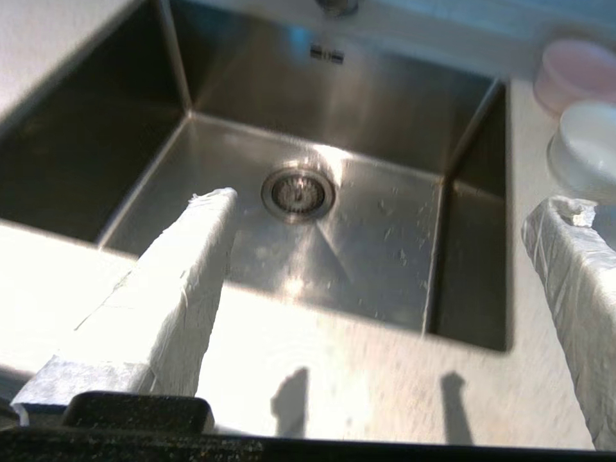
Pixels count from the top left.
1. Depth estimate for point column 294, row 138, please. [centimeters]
73.3
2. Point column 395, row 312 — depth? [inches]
21.7
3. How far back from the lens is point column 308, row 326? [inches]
12.4
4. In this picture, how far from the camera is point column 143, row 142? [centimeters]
65.1
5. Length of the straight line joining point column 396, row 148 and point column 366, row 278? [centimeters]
24.5
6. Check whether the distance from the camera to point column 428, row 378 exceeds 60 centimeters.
no
